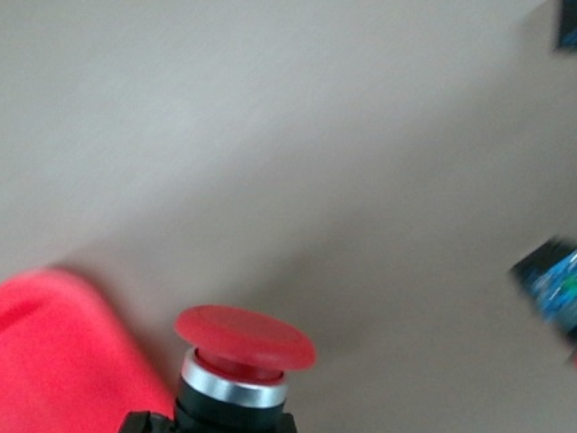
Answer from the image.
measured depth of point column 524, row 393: 338 mm
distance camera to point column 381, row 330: 322 mm
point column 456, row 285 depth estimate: 324 mm
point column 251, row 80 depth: 294 mm
